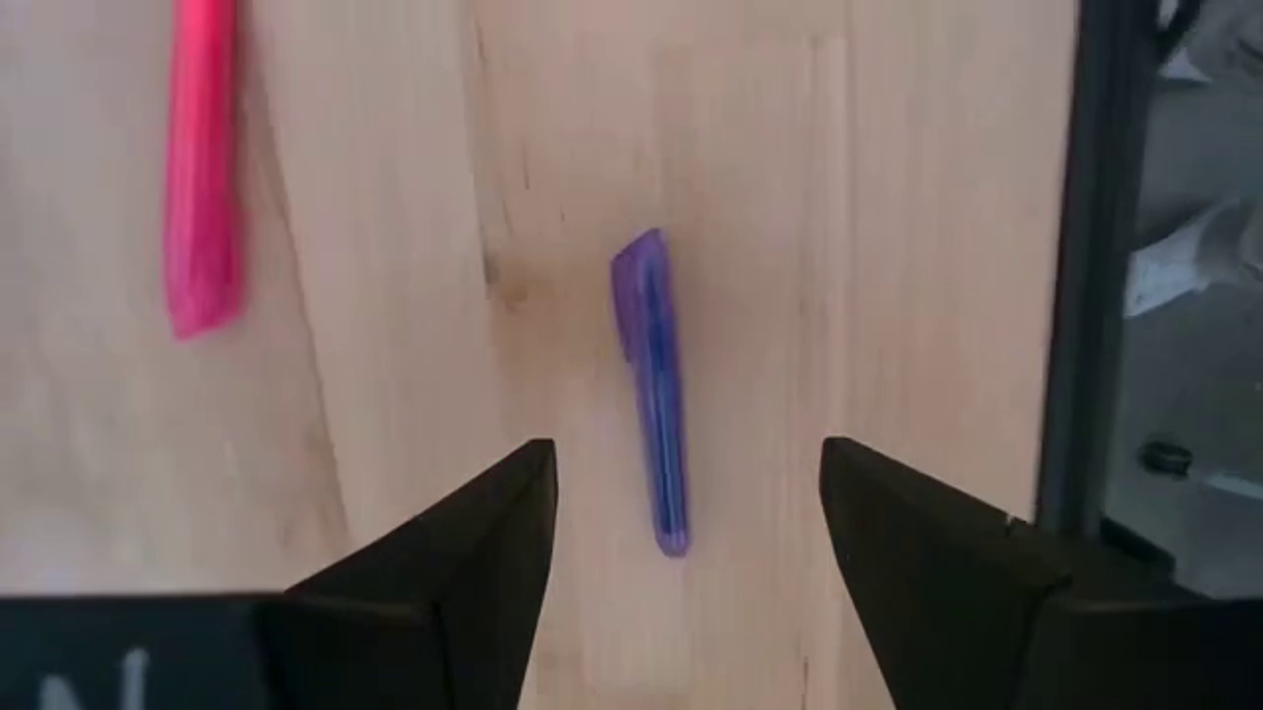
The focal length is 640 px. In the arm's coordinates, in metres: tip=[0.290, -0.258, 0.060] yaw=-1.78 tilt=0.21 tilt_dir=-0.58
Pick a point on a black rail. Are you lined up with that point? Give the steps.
Black rail: pixel (1106, 298)
Where the gripper would land: (659, 400)
Offset right in the picture ≈ 0.122 m
Offset up in the picture ≈ 0.025 m
Picture right, in the arm's axes = (cos(yaw), sin(yaw)) = (cos(-1.78), sin(-1.78)) = (-0.208, -0.978)
Picture up, in the arm's axes = (-sin(yaw), cos(yaw)) = (0.978, -0.208)
Move = offset right * picture right + offset up * picture up = 0.122 * (-0.208, -0.978) + 0.025 * (0.978, -0.208) = (-0.001, -0.125) m
Target = tip + move = (0.290, -0.258) + (-0.001, -0.125) = (0.289, -0.383) m
Length of the move = sqrt((-0.001)^2 + (-0.125)^2) = 0.125 m
Lined up (within 0.02 m)? 0.125 >= 0.02, so no
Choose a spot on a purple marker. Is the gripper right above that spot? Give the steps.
Purple marker: pixel (654, 385)
Where the gripper would land: (659, 400)
Offset right in the picture ≈ -0.001 m
Offset up in the picture ≈ 0.004 m
Picture right, in the arm's axes = (cos(yaw), sin(yaw)) = (cos(-1.78), sin(-1.78)) = (-0.208, -0.978)
Picture up, in the arm's axes = (-sin(yaw), cos(yaw)) = (0.978, -0.208)
Move = offset right * picture right + offset up * picture up = -0.001 * (-0.208, -0.978) + 0.004 * (0.978, -0.208) = (0.004, 0.000) m
Target = tip + move = (0.290, -0.258) + (0.004, 0.000) = (0.294, -0.258) m
Length of the move = sqrt(0.004^2 + 0.000^2) = 0.004 m
Lined up (within 0.02 m)? 0.004 < 0.02, so yes
